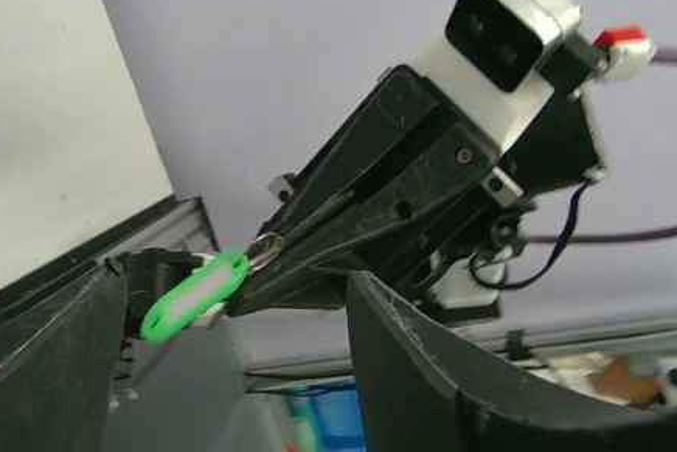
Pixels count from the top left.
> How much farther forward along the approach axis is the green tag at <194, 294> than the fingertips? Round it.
0.04 m.
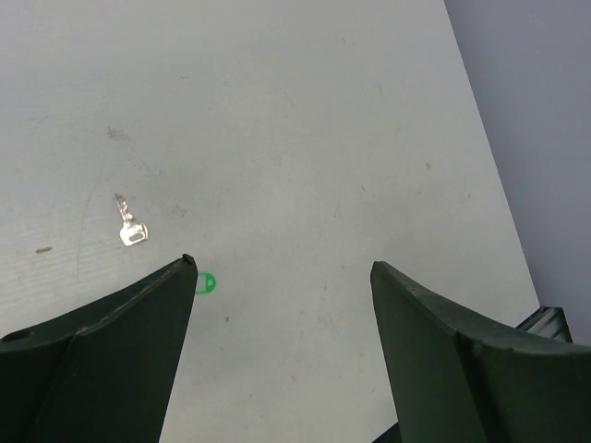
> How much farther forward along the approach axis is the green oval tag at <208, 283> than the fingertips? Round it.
0.12 m.
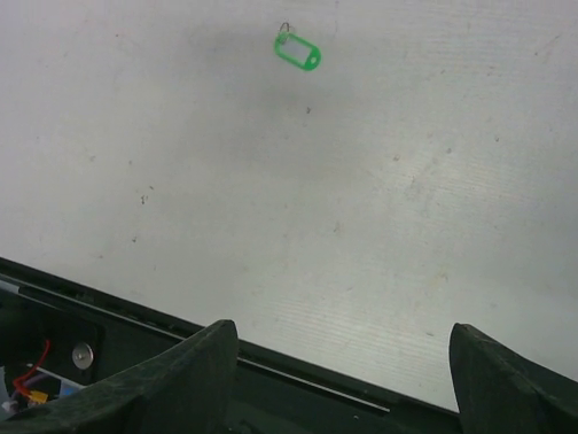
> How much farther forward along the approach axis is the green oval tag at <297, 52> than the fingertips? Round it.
0.33 m.
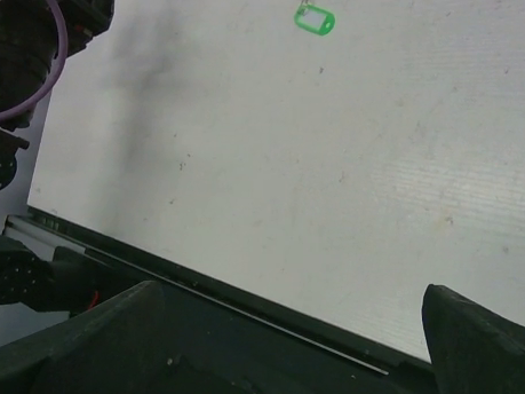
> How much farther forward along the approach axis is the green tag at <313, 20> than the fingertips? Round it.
0.36 m.
